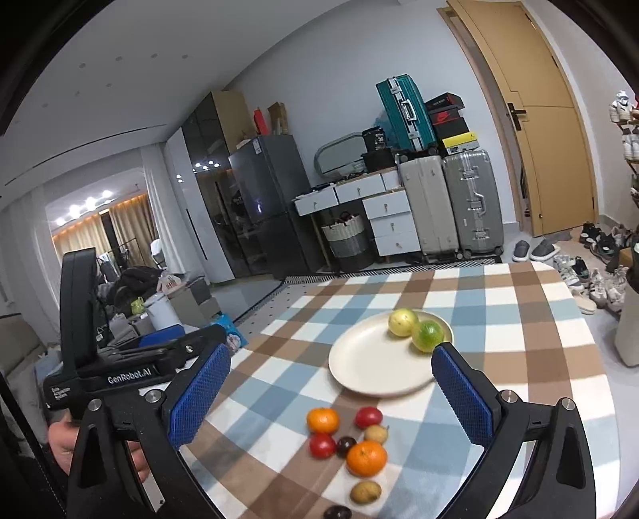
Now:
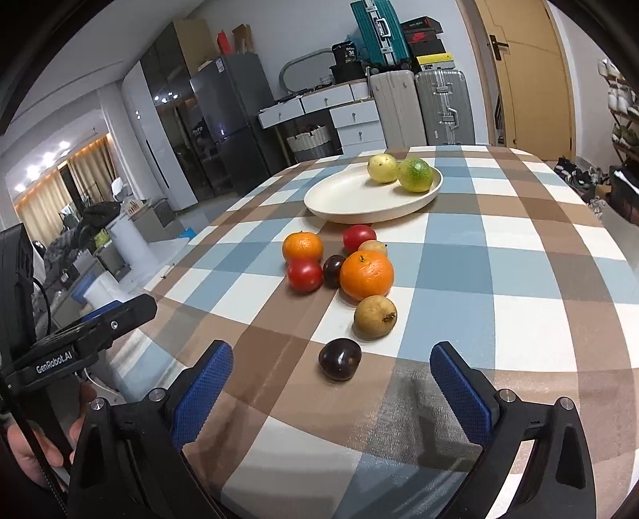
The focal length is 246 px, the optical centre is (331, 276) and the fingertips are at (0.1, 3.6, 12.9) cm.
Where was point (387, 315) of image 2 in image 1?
[372, 496]
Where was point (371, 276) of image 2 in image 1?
[367, 466]
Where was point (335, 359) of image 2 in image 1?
[335, 514]
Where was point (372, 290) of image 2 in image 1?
[367, 473]
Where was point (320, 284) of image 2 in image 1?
[334, 453]
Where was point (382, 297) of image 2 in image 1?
[372, 482]
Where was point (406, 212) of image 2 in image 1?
[412, 390]
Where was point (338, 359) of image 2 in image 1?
[337, 514]
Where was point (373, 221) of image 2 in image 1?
[383, 396]
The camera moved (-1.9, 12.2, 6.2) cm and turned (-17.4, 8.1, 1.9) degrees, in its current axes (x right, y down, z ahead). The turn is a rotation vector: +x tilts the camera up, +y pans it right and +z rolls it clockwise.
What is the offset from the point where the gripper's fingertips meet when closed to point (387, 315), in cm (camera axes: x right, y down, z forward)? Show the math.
In image 1: (372, 496)
Lens distortion: too large to triangulate
Estimated depth ≈ 15.3 cm
Right of the camera = (x − centre x) × depth / focal length = (387 − 331) × 15.3 / 246 = 3.5 cm
Down from the camera = (y − centre y) × depth / focal length = (315 − 276) × 15.3 / 246 = 2.4 cm
Offset = (right, down, depth) − fingertips = (3.5, 2.4, 15.3) − (0.1, 3.6, 12.9) = (3.4, -1.2, 2.4) cm
Would closing now pinch that exact spot? no
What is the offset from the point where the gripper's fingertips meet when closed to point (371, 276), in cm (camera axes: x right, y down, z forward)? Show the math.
In image 1: (367, 466)
Lens distortion: too large to triangulate
Estimated depth ≈ 17.7 cm
Right of the camera = (x − centre x) × depth / focal length = (371 − 331) × 17.7 / 246 = 2.9 cm
Down from the camera = (y − centre y) × depth / focal length = (276 − 276) × 17.7 / 246 = 0.0 cm
Offset = (right, down, depth) − fingertips = (2.9, 0.0, 17.7) − (0.1, 3.6, 12.9) = (2.8, -3.6, 4.8) cm
Would closing now pinch that exact spot? no
